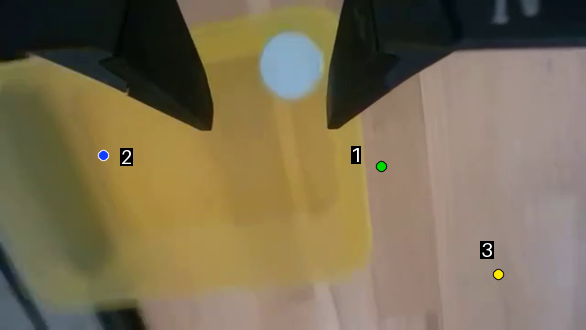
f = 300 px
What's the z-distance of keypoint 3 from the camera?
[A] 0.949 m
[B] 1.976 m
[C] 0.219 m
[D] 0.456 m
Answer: [C]
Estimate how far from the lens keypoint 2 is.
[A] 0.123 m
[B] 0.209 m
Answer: [B]
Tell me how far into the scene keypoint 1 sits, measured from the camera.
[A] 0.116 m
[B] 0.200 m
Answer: [B]
